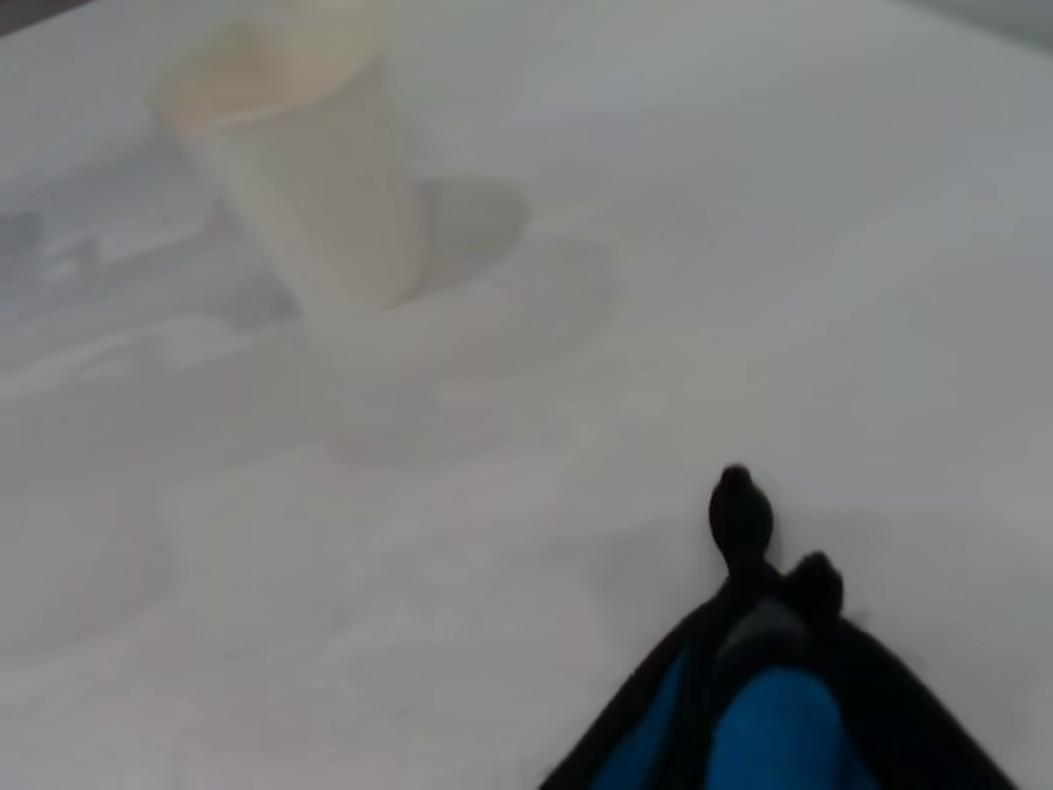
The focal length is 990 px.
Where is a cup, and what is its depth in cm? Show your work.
Pixel: (305, 165)
Edge pixels: (216, 181), (403, 136)
Apparent span = sqrt((403 - 216)^2 + (181 - 136)^2) = 192 px
Actual span: about 5.9 cm
Distance from the camera = focal length * actual span / apparent span = 990 * 5.9 / 192 = 30.4 cm
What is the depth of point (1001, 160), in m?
0.36
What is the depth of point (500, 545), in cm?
27.6
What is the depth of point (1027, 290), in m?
0.31
